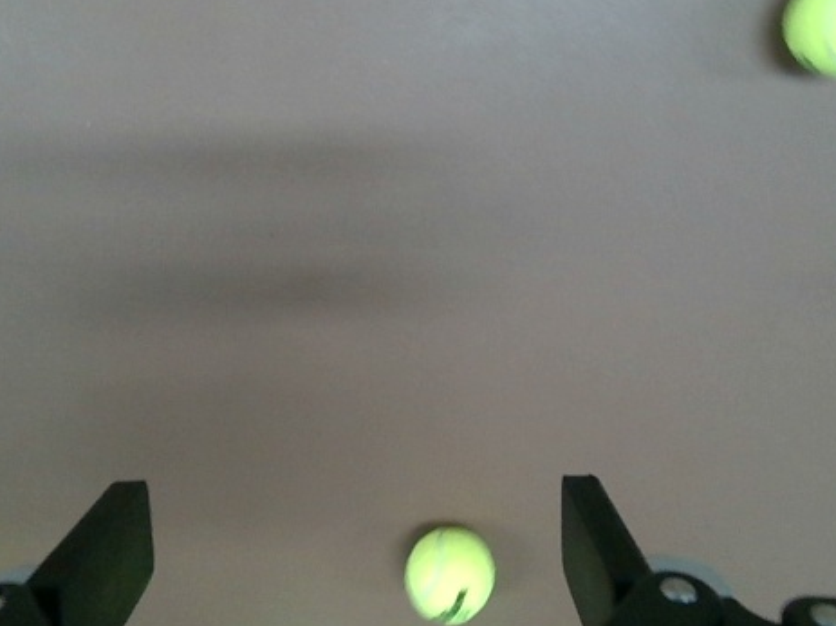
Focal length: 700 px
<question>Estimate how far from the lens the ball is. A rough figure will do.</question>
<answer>52 cm</answer>
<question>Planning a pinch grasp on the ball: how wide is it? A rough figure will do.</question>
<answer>7 cm</answer>
